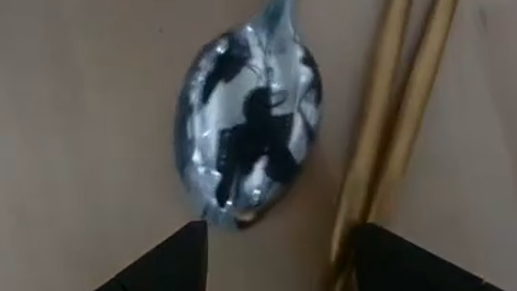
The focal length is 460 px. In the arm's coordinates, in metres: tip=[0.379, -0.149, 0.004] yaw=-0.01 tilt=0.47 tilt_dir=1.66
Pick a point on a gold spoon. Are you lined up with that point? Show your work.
Gold spoon: pixel (365, 208)
Going straight down, the gripper lands at: (288, 247)
Error right in the image ≈ 0.020 m
Error up in the image ≈ 0.010 m
Image right, in the arm's axes = (cos(yaw), sin(yaw)) = (cos(-0.01), sin(-0.01)) = (1.000, -0.010)
Image up, in the arm's axes = (-sin(yaw), cos(yaw)) = (0.010, 1.000)
Move = error right × image right + error up × image up = 0.020 × (1.000, -0.010) + 0.010 × (0.010, 1.000) = (0.020, 0.010) m
Goal = tip + move = (0.379, -0.149) + (0.020, 0.010) = (0.399, -0.139) m
Distance to move = √(0.020² + 0.010²) = 0.022 m
Lined up (within 0.02 m)? 0.022 ≥ 0.02, so no
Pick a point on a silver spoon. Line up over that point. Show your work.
Silver spoon: pixel (251, 94)
Going straight down, the gripper lands at: (288, 247)
Error right in the image ≈ -0.008 m
Error up in the image ≈ 0.037 m
Image right, in the arm's axes = (cos(yaw), sin(yaw)) = (cos(-0.01), sin(-0.01)) = (1.000, -0.010)
Image up, in the arm's axes = (-sin(yaw), cos(yaw)) = (0.010, 1.000)
Move = error right × image right + error up × image up = -0.008 × (1.000, -0.010) + 0.037 × (0.010, 1.000) = (-0.008, 0.037) m
Goal = tip + move = (0.379, -0.149) + (-0.008, 0.037) = (0.371, -0.112) m
Distance to move = √((-0.008)² + 0.037²) = 0.038 m
Lined up to begin with (within 0.02 m)? 0.038 ≥ 0.02, so no
